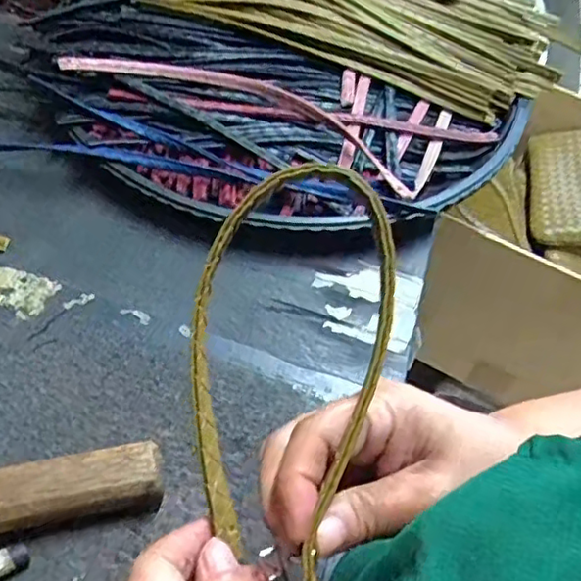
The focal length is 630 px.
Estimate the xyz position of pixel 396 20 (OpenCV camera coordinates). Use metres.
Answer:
(0.097, -0.250, 0.586)

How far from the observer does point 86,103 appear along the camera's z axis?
20.17 inches

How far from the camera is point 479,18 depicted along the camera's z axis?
1.992 feet

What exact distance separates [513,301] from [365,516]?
0.51 metres

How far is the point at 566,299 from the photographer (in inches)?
25.73

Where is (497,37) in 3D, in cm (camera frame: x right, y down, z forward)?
(19.0, -23.3, 58.8)

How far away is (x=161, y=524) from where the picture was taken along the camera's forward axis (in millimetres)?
343

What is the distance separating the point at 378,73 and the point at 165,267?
0.27 m

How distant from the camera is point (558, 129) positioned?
84.3 centimetres

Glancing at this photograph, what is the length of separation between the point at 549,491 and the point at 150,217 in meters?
0.37

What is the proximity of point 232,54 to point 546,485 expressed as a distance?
0.46 m

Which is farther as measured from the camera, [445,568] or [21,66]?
[21,66]

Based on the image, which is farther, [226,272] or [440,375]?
[440,375]

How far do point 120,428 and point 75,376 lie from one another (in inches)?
1.80

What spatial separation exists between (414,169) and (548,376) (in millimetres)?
346

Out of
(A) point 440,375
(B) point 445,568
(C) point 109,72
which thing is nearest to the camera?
(B) point 445,568

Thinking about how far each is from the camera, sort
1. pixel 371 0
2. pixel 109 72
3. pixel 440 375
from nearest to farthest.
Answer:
pixel 109 72 < pixel 371 0 < pixel 440 375

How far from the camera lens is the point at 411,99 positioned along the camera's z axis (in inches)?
22.39

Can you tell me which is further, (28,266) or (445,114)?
(445,114)

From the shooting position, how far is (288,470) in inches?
8.81

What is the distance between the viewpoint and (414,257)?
503 mm

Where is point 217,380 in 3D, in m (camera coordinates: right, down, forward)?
(-0.046, 0.057, 0.397)

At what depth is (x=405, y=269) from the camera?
19.58 inches
